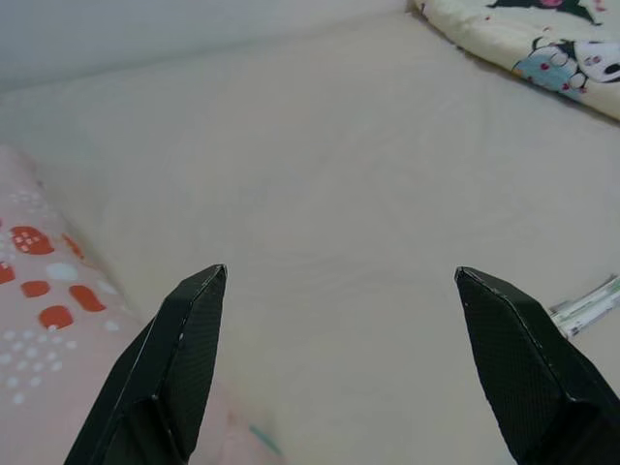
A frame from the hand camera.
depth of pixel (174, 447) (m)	0.073
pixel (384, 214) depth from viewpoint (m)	0.540
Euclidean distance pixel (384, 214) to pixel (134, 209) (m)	0.353
